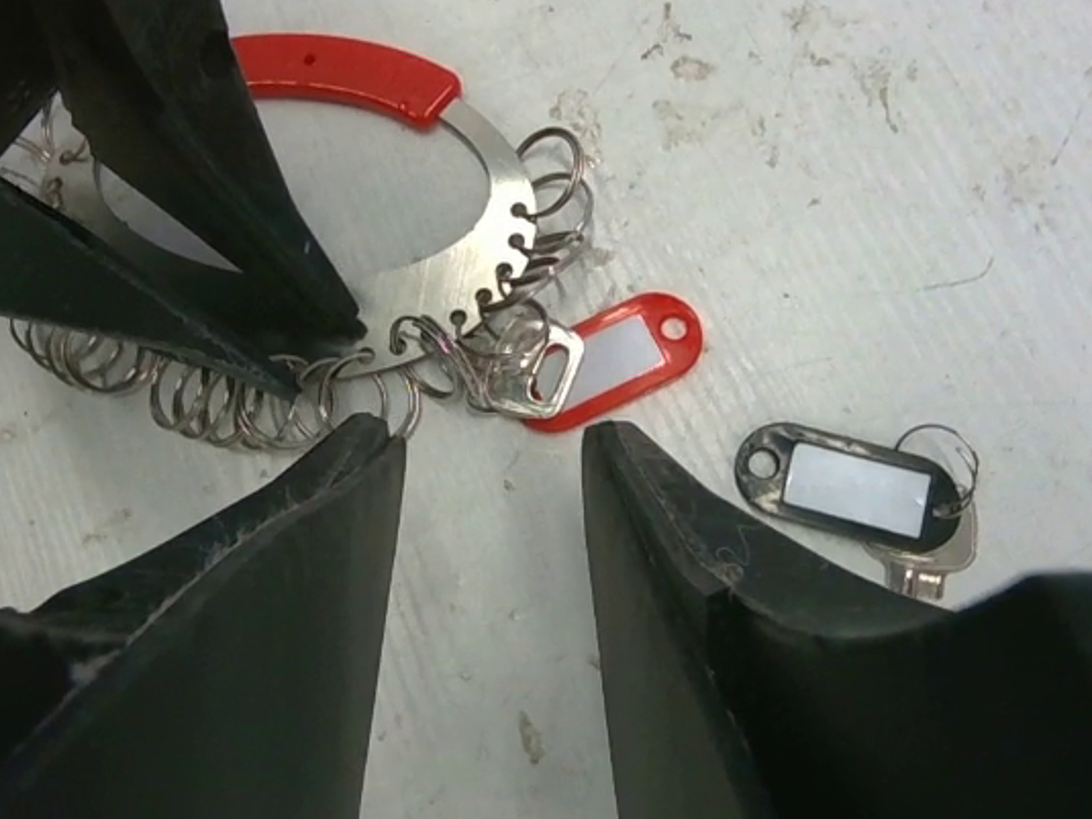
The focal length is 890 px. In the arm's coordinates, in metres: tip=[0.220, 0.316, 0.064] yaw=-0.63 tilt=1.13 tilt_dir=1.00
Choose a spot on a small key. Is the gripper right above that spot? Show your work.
Small key: at (923, 572)
Going straight down, the gripper lands at: (522, 475)
Offset right in the picture ≈ 0.088 m
Offset up in the picture ≈ -0.022 m
Picture right, in the arm's axes = (cos(yaw), sin(yaw)) = (cos(-0.63), sin(-0.63)) = (0.808, -0.589)
Picture up, in the arm's axes = (-sin(yaw), cos(yaw)) = (0.589, 0.808)
Move = offset right × picture right + offset up × picture up = 0.088 × (0.808, -0.589) + (-0.022) × (0.589, 0.808) = (0.058, -0.070) m
Target = tip + move = (0.220, 0.316) + (0.058, -0.070) = (0.278, 0.246) m
Length of the move = √(0.058² + (-0.070)²) = 0.091 m
Lined up (within 0.02 m)? 0.091 ≥ 0.02, so no
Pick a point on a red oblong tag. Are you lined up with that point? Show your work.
Red oblong tag: at (641, 333)
Going straight down, the gripper lands at: (522, 475)
Offset right in the picture ≈ 0.029 m
Offset up in the picture ≈ 0.033 m
Picture right, in the arm's axes = (cos(yaw), sin(yaw)) = (cos(-0.63), sin(-0.63)) = (0.808, -0.589)
Picture up, in the arm's axes = (-sin(yaw), cos(yaw)) = (0.589, 0.808)
Move = offset right × picture right + offset up × picture up = 0.029 × (0.808, -0.589) + 0.033 × (0.589, 0.808) = (0.043, 0.010) m
Target = tip + move = (0.220, 0.316) + (0.043, 0.010) = (0.263, 0.326) m
Length of the move = √(0.043² + 0.010²) = 0.044 m
Lined up (within 0.02 m)? 0.044 ≥ 0.02, so no
